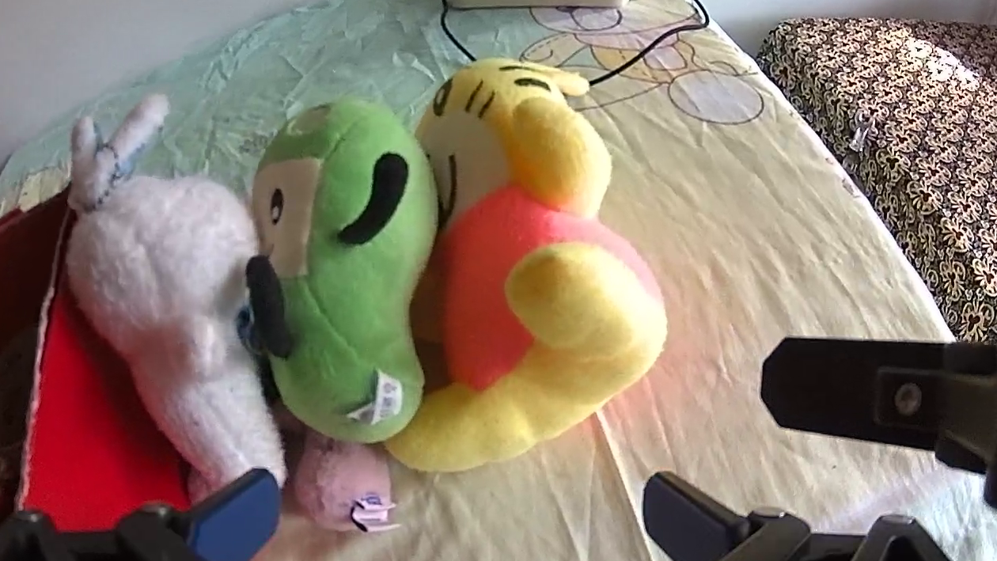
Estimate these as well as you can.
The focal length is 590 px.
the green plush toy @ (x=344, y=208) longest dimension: 124 mm
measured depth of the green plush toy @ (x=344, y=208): 195 mm
